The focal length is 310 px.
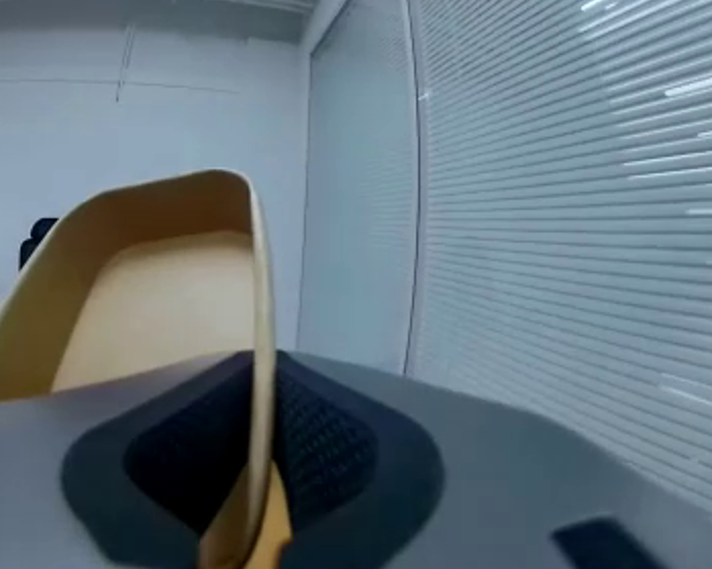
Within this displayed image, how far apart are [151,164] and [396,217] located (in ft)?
5.410

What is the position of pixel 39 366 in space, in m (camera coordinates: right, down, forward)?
(-0.143, 0.052, 0.101)

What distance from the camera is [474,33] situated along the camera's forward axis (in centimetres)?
66.5

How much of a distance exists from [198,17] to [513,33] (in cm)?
228.1

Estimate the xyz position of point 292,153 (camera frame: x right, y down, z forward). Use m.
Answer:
(-0.410, -0.899, 1.980)

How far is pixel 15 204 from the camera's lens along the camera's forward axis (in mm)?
1228

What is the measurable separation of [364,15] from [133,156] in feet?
5.516

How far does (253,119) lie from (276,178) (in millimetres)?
466

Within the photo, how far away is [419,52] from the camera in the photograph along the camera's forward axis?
2.803 feet

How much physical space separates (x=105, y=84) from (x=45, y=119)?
0.525 meters

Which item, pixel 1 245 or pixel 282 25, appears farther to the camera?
pixel 282 25

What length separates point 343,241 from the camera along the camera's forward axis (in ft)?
4.858

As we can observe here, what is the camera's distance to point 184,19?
4.847ft

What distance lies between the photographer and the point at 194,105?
165.6cm

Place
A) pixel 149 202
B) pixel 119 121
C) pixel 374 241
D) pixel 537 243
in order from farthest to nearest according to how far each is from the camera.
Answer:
pixel 119 121 → pixel 374 241 → pixel 537 243 → pixel 149 202

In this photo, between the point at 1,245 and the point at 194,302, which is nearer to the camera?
the point at 194,302

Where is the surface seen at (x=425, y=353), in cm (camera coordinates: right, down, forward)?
(20.9, 20.8, 98.6)

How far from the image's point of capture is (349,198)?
1398 mm

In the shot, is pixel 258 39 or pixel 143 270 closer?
pixel 143 270

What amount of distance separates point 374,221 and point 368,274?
0.697 ft

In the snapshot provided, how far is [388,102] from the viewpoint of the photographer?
3.463 ft

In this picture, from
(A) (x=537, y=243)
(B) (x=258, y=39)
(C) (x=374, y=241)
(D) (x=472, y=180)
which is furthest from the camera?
(B) (x=258, y=39)

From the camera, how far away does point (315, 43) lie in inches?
63.85
